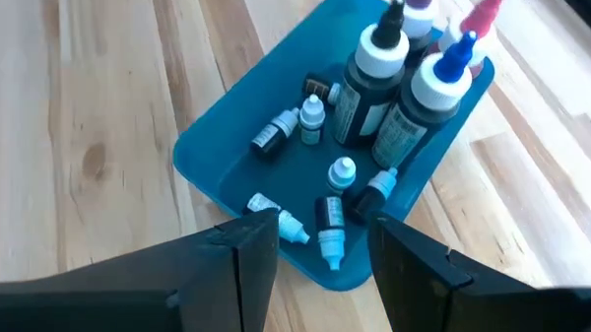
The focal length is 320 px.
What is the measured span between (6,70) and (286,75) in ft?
0.82

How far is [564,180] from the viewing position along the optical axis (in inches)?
9.61

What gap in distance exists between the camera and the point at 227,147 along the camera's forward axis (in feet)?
0.74

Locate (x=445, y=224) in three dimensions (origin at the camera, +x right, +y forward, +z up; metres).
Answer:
(0.109, 0.230, -0.042)

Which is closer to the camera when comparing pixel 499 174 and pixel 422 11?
pixel 422 11

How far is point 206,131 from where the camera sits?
0.20 metres

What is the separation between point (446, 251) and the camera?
74 millimetres

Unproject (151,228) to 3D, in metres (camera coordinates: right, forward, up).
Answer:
(-0.102, 0.225, -0.044)

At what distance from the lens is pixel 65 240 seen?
0.22m

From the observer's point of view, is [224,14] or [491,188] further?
[224,14]

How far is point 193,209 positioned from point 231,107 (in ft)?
0.26

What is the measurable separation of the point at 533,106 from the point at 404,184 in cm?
15.0

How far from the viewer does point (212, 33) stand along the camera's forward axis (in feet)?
0.99

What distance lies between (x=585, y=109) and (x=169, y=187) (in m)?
0.35

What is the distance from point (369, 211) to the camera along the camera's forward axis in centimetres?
21.8

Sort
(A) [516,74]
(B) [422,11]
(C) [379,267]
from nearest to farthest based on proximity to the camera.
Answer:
(C) [379,267], (B) [422,11], (A) [516,74]

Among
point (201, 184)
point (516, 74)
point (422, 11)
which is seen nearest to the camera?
point (422, 11)

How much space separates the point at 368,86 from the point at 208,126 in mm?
99

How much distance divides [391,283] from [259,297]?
35 millimetres

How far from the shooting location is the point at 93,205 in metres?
0.23

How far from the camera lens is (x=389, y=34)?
16.4 centimetres

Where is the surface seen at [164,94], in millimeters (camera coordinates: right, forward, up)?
(-112, 272, 61)

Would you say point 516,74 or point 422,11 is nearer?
point 422,11
